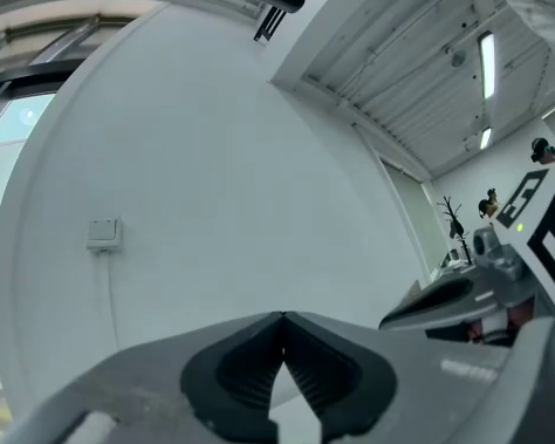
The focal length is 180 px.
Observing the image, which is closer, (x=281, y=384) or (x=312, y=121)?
(x=281, y=384)

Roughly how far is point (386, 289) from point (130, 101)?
58.16 inches

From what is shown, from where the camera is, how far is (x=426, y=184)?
3459mm

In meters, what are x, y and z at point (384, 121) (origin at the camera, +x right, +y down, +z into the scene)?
(1.422, -1.346, 1.951)

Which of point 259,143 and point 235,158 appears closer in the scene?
point 235,158

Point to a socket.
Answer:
(103, 232)

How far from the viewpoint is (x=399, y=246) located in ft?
3.706

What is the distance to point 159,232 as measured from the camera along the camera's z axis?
0.418 metres

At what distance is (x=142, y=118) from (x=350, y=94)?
1886 mm

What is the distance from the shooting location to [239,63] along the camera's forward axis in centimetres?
103.2

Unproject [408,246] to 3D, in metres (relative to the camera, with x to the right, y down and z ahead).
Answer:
(1.053, 0.198, 1.227)

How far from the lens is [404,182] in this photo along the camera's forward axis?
261.2 cm

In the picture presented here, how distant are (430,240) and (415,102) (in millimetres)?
2071

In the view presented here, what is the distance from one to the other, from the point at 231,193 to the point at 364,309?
730 mm

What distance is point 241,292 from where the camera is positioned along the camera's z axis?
467 mm

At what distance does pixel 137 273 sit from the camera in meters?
0.352

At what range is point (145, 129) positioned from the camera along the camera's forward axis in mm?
495

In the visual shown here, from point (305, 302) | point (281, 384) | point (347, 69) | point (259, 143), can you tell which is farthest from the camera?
point (347, 69)
